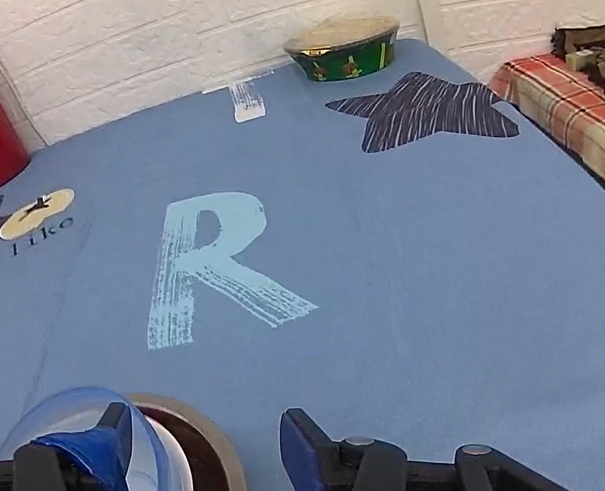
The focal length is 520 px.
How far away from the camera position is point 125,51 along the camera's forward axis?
0.777m

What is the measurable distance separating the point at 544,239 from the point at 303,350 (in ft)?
0.596

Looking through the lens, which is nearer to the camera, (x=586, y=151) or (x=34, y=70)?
(x=586, y=151)

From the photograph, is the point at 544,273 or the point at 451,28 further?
the point at 451,28

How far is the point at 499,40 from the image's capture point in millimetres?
823

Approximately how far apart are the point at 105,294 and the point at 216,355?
139 mm

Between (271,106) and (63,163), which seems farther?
(63,163)

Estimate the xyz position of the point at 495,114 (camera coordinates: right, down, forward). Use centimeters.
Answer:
(19.7, -13.2, 50.1)

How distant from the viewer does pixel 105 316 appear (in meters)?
0.384

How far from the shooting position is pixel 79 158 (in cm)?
72.4

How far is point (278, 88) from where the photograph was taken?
727 millimetres

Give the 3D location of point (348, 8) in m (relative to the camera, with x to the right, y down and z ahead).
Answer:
(0.084, -0.372, 0.780)

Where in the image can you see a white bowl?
(180, 478)

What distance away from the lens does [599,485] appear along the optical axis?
198mm

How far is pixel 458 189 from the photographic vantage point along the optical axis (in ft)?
1.350

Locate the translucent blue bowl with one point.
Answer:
(147,489)

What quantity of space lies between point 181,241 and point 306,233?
113mm

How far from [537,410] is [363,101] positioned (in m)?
0.447

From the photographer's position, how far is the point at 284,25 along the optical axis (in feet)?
2.582
